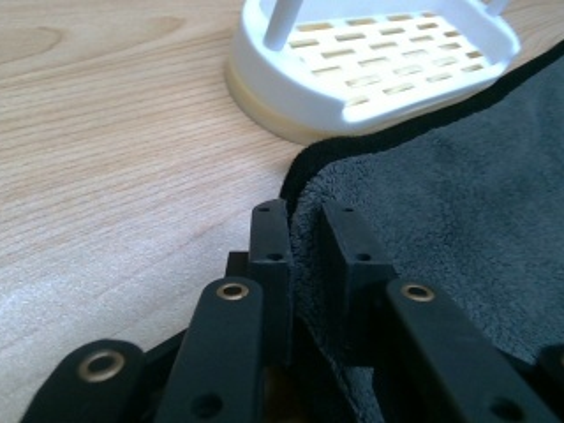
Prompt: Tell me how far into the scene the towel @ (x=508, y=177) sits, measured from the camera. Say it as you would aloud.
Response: Eighteen centimetres.

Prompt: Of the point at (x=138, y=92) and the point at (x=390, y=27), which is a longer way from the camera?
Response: The point at (x=390, y=27).

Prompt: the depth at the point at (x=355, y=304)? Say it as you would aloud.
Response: Eight centimetres.

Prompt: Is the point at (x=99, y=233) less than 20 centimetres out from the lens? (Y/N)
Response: Y.

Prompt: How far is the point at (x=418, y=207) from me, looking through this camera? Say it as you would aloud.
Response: Fourteen centimetres.

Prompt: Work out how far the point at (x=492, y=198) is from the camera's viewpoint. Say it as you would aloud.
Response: Seventeen centimetres.

